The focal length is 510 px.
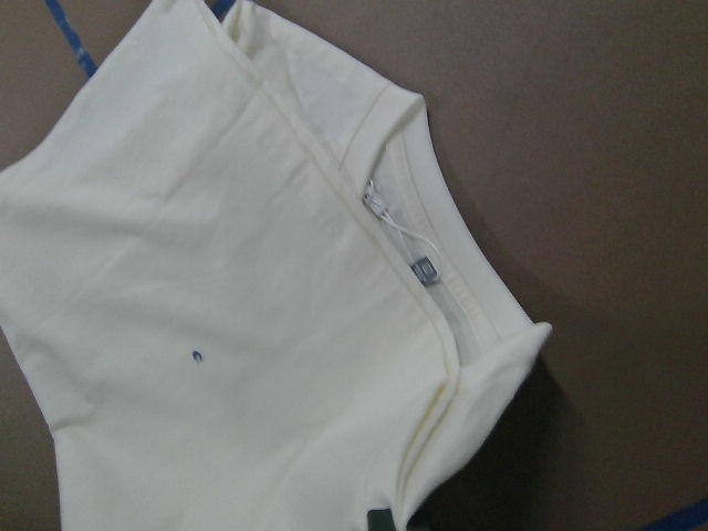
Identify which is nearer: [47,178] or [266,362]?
[266,362]

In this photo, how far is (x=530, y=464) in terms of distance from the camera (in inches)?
10.64

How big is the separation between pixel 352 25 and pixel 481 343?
20.4 cm

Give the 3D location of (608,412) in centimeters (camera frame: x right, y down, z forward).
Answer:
(12.8, 7.5, 25.8)

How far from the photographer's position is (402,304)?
0.969ft

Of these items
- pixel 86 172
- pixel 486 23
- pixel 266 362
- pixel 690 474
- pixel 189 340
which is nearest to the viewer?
pixel 690 474

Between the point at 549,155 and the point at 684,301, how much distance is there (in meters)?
0.098

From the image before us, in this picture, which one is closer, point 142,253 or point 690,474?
point 690,474

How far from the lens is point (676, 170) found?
0.251 metres

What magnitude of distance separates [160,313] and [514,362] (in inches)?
9.38

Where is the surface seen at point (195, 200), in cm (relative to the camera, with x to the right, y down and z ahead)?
(-10.8, -4.2, 34.4)

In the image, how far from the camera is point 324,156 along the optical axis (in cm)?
31.3

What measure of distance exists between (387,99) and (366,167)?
0.137ft

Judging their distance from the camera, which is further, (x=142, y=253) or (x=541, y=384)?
(x=142, y=253)

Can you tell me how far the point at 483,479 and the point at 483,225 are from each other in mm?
139

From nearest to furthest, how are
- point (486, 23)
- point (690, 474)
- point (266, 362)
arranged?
point (690, 474) < point (486, 23) < point (266, 362)

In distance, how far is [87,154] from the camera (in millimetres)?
380

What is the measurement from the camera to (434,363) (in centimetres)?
28.6

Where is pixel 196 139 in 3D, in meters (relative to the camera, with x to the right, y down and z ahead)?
(-0.107, -0.084, 0.345)

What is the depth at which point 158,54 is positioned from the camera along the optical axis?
0.358 metres

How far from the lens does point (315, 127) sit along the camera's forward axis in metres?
0.316

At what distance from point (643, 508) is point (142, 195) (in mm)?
355

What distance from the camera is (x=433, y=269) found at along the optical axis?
0.290 meters
